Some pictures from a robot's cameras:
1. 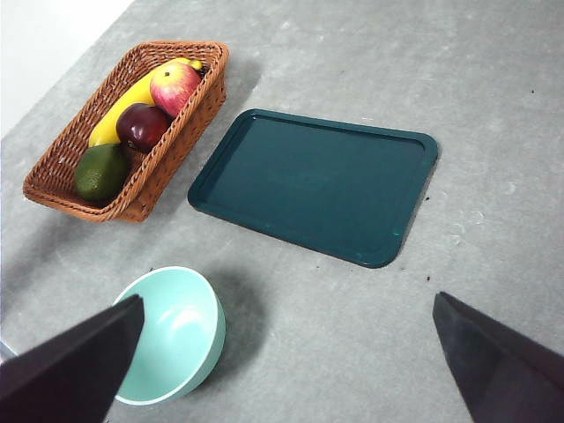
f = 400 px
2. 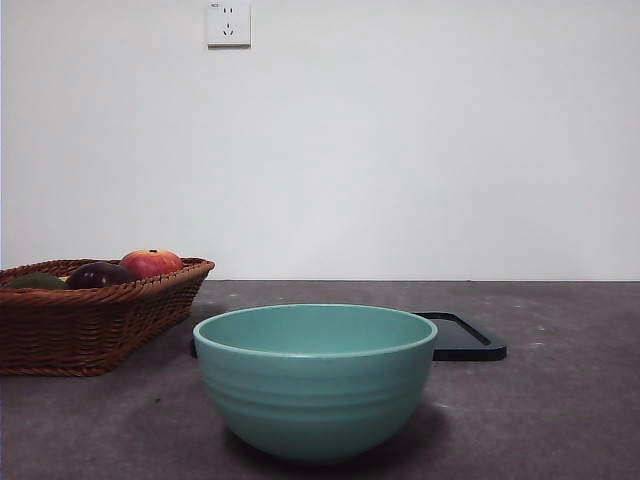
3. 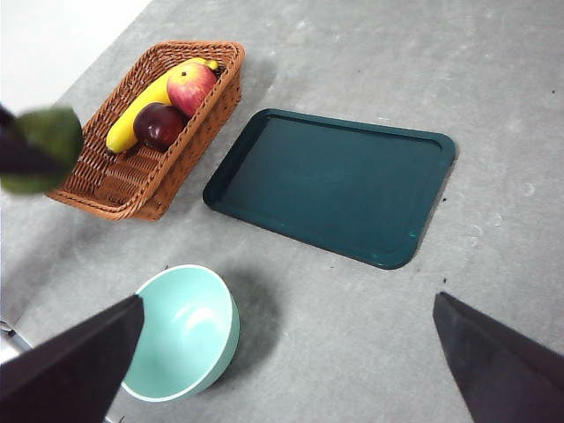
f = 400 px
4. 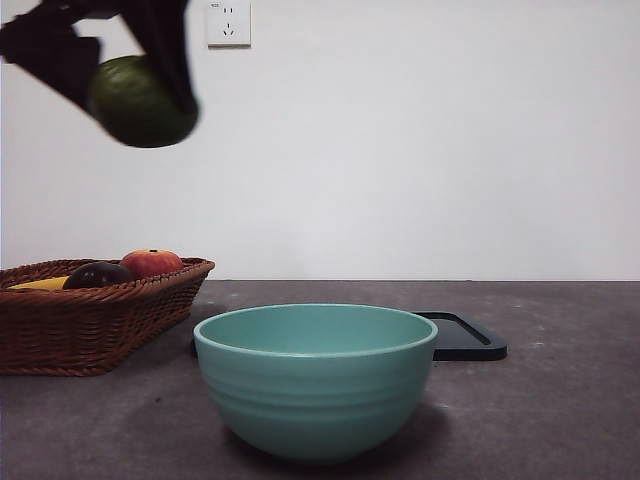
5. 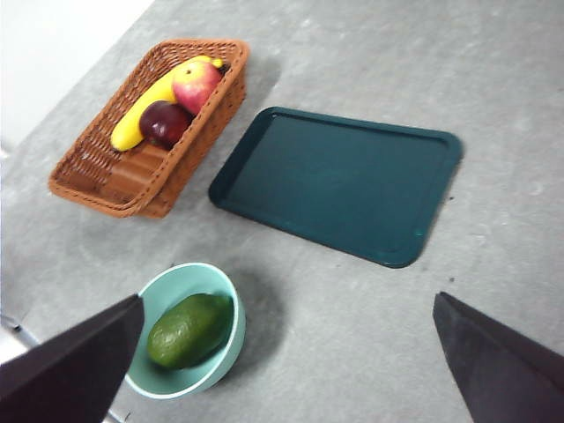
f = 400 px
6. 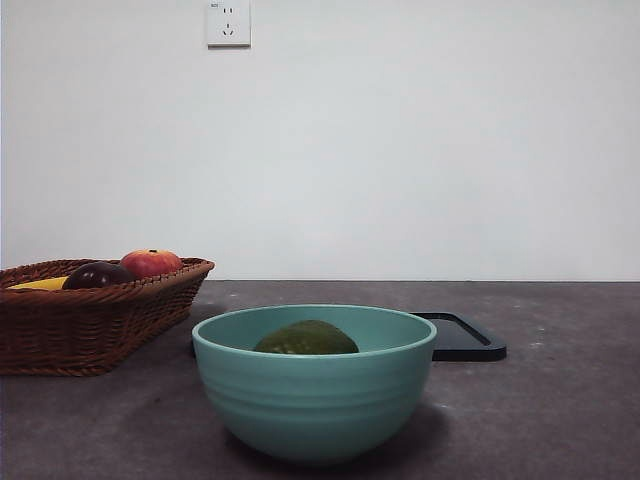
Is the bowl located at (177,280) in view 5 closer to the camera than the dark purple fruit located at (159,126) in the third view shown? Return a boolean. true
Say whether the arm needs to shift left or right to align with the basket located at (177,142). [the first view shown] left
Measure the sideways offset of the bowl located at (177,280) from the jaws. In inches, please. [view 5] left by 4.3 inches
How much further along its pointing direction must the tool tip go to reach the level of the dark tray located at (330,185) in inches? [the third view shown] 12.6 inches
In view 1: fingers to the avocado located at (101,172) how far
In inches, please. 17.3 inches
